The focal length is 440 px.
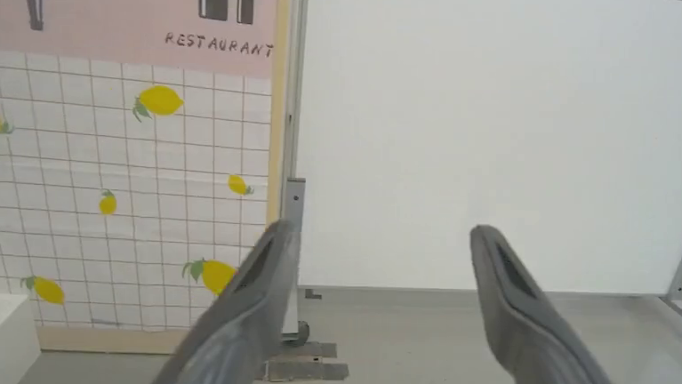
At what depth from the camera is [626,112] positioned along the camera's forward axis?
1021 millimetres

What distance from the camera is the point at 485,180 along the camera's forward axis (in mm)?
1063

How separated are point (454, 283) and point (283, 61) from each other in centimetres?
74.7

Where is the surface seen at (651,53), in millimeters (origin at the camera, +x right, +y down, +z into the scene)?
(726, -324, 970)

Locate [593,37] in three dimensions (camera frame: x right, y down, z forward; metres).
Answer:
(0.571, -0.349, 0.949)

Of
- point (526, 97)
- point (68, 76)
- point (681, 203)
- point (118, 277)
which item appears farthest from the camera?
point (681, 203)

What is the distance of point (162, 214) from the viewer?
33.32 inches

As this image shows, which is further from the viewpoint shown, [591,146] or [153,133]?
[591,146]

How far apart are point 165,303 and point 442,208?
2.173ft

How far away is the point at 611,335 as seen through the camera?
3.762 ft

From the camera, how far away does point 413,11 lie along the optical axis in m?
0.91

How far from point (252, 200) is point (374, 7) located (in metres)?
0.47

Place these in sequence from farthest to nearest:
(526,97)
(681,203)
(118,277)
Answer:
(681,203) > (526,97) > (118,277)

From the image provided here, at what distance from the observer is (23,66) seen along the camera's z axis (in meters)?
0.73

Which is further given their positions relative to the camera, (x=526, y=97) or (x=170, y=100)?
(x=526, y=97)

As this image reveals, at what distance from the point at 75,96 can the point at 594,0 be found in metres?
1.05

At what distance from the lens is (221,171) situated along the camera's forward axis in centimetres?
82.1

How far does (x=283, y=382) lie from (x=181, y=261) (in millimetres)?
322

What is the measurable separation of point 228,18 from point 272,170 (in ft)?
0.89

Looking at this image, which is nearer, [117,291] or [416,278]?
[117,291]

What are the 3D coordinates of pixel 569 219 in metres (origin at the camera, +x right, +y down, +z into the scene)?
(0.605, 0.072, 1.119)

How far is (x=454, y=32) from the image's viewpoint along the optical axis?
92.9 cm

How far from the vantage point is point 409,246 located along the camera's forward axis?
1.12m
